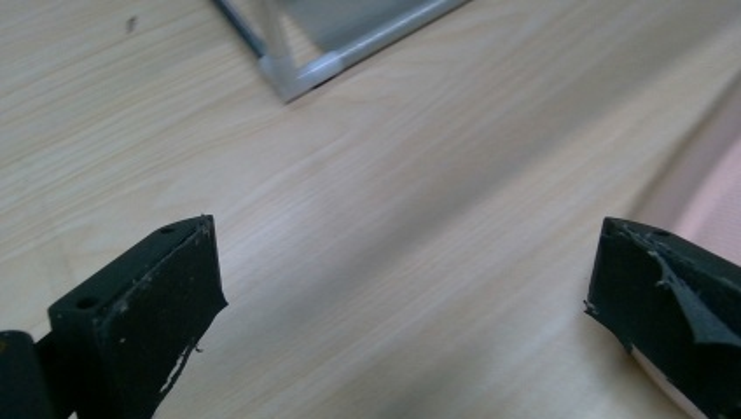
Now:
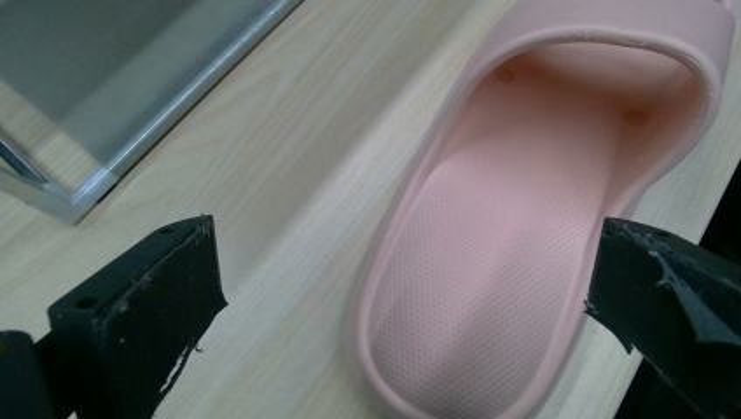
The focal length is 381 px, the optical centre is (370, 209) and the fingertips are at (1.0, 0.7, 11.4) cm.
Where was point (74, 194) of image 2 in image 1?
[301, 70]
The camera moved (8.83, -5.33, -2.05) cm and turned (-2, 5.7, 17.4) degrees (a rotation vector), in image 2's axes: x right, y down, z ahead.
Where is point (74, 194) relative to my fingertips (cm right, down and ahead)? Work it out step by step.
Match in image 1: (301, 70)
Lens distortion: small
With the camera's turn undone = (301, 70) rotated by (2, -5.7, -17.4) degrees = (218, 85)
Shift in x = 218 − 74 = 144 px
Pixels from centre = 218 − 370 = -152 px
Depth = (focal length × move right − pixels from centre × move ahead) / shift = (381 × 8.83 − (-152) × (-2.05)) / 144 = (3364.23 − 311.6) / 144 = 3052.63 / 144 = 21.2 cm
Right of the camera ≈ -16.7 cm
Down from the camera ≈ -0.9 cm
From the fingertips = (right, down, depth) − fingertips = (-16.7, -0.9, 21.2) − (1.0, 0.7, 11.4) = (-17.7, -1.6, 9.8) cm
If I closed now, would that point be between the fingertips? no
